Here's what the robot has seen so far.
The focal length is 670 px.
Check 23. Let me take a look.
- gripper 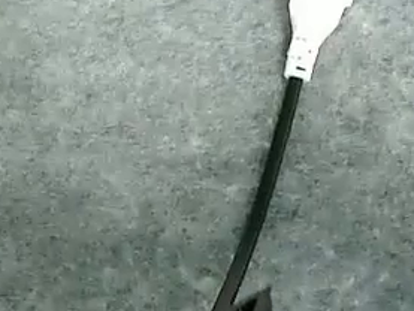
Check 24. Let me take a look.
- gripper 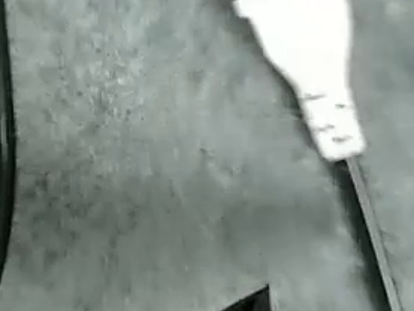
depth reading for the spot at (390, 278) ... 15.3 centimetres
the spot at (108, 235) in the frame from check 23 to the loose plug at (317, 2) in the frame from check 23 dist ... 11.4 centimetres
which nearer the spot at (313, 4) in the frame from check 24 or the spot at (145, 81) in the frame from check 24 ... the spot at (313, 4) in the frame from check 24
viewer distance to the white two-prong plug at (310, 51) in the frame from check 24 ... 14.3 centimetres
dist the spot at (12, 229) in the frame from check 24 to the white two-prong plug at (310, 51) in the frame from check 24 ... 8.9 centimetres
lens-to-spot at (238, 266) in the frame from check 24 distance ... 16.4 centimetres
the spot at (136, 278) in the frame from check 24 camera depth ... 17.2 centimetres
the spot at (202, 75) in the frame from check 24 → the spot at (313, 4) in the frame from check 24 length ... 3.2 centimetres
